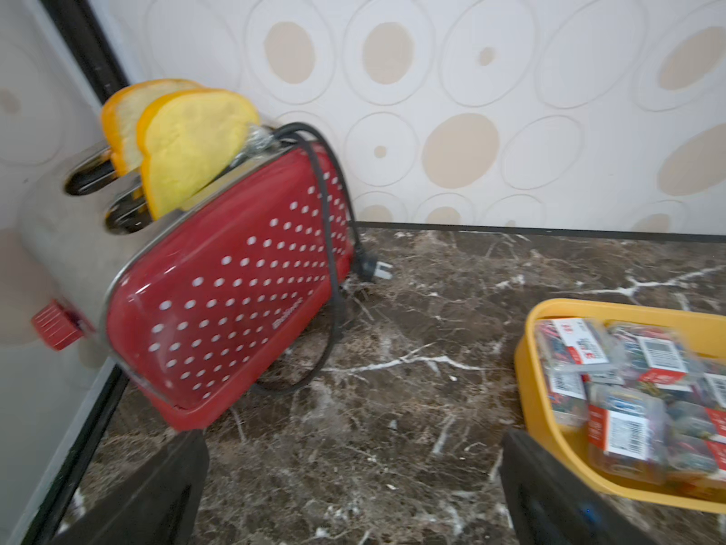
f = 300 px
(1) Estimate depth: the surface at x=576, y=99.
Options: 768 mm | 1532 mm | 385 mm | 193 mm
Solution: 385 mm
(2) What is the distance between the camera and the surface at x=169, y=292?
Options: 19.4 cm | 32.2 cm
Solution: 19.4 cm
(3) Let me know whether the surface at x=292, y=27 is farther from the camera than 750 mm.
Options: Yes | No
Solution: No
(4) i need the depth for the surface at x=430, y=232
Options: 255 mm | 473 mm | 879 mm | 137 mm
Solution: 473 mm
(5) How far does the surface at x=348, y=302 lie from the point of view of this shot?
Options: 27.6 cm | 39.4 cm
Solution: 39.4 cm
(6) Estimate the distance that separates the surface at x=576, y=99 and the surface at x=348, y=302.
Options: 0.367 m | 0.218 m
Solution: 0.367 m
